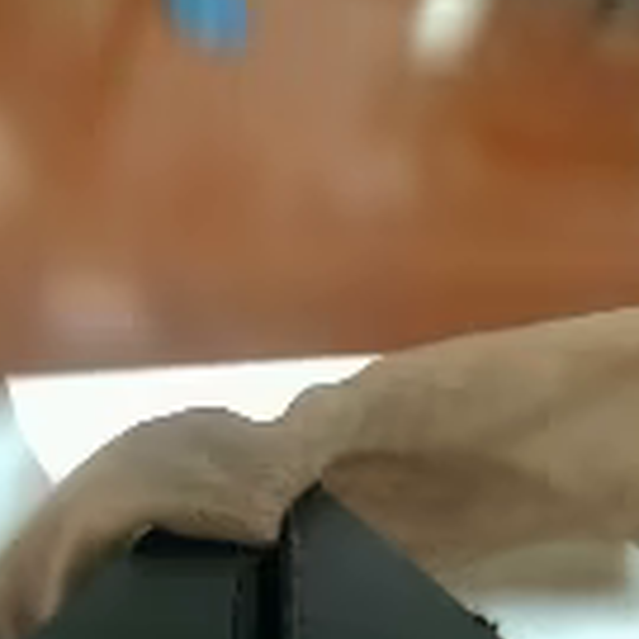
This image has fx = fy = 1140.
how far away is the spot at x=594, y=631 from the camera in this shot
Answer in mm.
875

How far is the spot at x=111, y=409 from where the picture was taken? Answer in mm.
831

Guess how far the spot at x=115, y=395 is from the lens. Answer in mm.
841

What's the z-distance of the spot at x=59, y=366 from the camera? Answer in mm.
886

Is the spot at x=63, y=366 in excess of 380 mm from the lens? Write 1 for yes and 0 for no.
1

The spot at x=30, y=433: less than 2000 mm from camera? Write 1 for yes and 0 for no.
1

